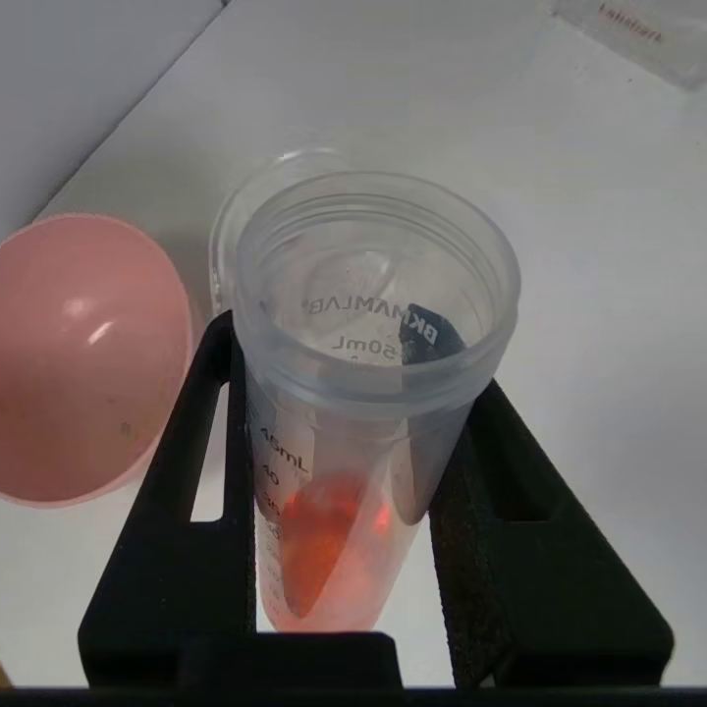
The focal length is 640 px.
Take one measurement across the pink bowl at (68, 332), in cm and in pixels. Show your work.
True size ≈ 14.9 cm
Opposite edges: (6, 497), (117, 220)
Size in pixels = sqrt((117 - 6)^2 + (497 - 220)^2) = 298 px
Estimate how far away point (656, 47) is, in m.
0.33
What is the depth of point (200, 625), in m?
0.07
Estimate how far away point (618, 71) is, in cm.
33.9
